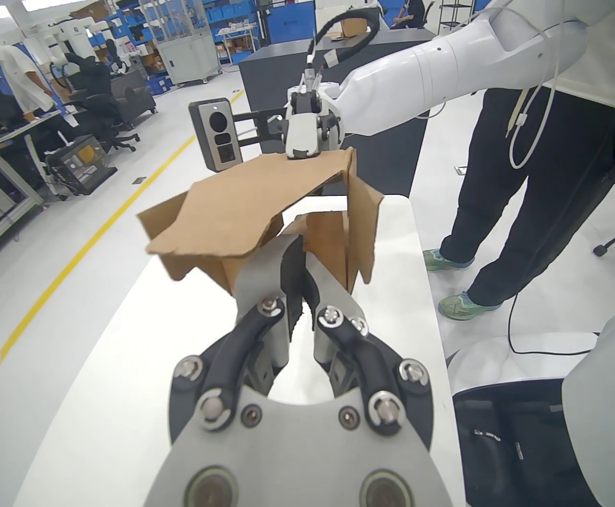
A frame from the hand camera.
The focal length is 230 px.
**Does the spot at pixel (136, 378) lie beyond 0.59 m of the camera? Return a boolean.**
False

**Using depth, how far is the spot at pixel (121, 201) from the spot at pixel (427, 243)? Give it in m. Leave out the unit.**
2.52

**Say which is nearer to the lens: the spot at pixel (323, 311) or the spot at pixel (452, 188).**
spot at pixel (323, 311)

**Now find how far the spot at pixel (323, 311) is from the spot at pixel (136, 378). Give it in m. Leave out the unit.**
0.43

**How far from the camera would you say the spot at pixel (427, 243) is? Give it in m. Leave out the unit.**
1.31

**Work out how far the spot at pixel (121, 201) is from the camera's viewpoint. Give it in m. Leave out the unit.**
2.04

